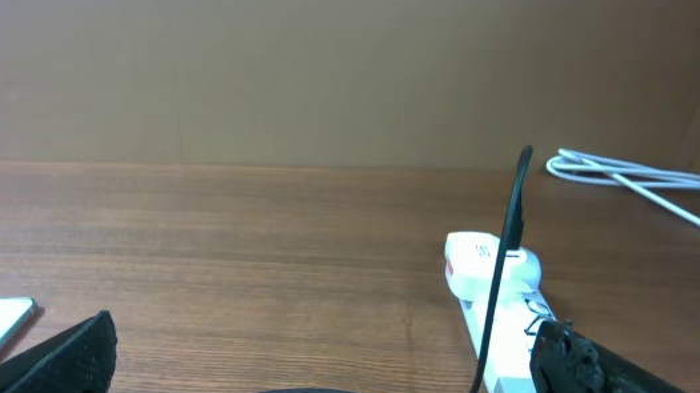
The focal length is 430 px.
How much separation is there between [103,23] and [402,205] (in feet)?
1.494

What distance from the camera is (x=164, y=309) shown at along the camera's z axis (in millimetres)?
360

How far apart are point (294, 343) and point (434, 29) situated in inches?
16.71

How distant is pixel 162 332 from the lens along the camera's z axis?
338mm

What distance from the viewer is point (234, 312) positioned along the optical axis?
14.30 inches

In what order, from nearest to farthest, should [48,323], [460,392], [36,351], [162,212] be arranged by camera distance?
[36,351], [460,392], [48,323], [162,212]

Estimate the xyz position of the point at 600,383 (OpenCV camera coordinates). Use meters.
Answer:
(0.042, 0.031, 0.076)

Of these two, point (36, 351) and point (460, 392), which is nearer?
point (36, 351)

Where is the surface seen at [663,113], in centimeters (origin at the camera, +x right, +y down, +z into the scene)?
(43.7, -11.6, 62.1)

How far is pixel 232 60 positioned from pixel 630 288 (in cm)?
51.7

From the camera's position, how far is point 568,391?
0.280ft

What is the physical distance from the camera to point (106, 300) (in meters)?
0.367

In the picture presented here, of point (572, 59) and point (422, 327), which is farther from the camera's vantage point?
point (572, 59)

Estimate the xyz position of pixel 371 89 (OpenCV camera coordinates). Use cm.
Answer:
(2.9, -14.7, 59.3)

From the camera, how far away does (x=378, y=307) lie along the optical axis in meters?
0.377

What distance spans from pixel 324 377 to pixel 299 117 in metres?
0.387

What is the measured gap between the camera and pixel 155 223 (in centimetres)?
48.1

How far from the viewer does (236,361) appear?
1.039 feet

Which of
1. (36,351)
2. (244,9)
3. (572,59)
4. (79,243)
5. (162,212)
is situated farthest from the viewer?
(572,59)

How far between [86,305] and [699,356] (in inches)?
19.35

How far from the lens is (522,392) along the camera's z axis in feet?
0.910

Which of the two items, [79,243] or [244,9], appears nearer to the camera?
[79,243]

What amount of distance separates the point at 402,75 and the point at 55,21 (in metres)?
0.465
